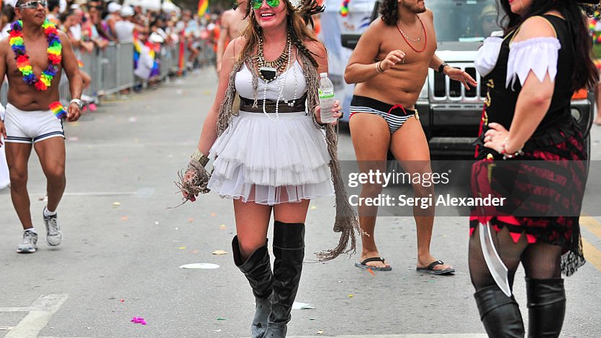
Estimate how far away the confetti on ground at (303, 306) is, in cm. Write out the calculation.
Opposite edges: (292, 305), (314, 307)
Physical size: about 12.6 cm
Size in the image = sqrt((314 - 292)^2 + (307 - 305)^2) = 22 px
Focal length: about 1080 px
Depth = focal length * physical size / size in the image = 1080 * 12.6 / 22 = 618.5 cm
